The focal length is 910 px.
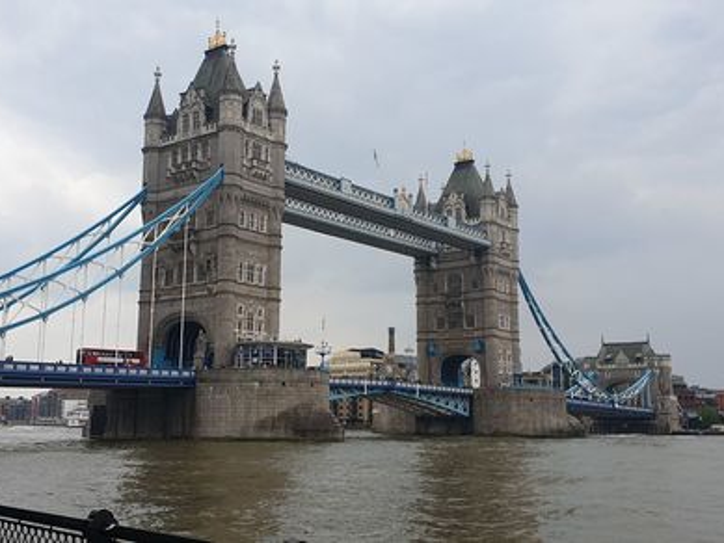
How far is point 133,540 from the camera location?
6981 millimetres

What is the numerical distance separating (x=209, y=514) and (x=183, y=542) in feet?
65.6

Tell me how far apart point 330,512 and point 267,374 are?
4442 cm

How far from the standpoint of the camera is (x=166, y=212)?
78.5m

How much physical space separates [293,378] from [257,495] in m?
41.5

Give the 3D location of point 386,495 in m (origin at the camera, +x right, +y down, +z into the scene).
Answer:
(0.86, 8.03, 32.57)

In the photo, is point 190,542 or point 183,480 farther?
point 183,480

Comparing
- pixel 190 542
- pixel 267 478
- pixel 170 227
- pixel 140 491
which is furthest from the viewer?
pixel 170 227

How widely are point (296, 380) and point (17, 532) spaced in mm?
64206

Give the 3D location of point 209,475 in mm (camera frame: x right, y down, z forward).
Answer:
(-6420, 8566, 38023)

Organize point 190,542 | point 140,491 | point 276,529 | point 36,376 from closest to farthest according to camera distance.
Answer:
point 190,542
point 276,529
point 140,491
point 36,376

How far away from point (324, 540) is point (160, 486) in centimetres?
1287

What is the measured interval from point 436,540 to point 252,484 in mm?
13724

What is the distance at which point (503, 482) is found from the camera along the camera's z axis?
38682 mm

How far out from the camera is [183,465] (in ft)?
141

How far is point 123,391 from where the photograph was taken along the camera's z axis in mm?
77398

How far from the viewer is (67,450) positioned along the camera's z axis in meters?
58.6

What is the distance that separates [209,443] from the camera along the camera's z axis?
6491 cm

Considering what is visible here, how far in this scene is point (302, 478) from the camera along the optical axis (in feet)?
125

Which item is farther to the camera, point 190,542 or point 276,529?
point 276,529

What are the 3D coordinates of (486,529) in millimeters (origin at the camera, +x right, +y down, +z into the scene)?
(3317, 6871, 24321)

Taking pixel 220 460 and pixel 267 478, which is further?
pixel 220 460

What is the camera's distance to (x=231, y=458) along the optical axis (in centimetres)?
4861
